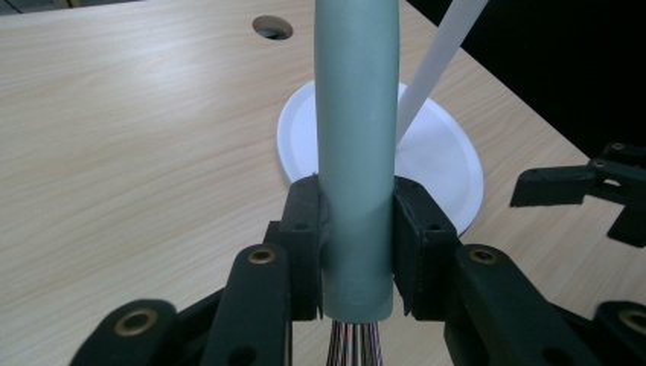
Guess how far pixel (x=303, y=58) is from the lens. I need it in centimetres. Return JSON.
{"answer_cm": 38.2}
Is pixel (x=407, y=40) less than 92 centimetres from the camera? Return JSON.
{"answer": true}
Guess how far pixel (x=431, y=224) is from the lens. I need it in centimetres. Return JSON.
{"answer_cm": 7.6}
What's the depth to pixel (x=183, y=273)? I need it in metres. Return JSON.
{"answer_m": 0.225}
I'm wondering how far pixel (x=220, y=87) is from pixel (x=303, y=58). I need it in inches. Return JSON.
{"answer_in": 4.3}
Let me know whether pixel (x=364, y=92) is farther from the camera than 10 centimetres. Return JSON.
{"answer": false}
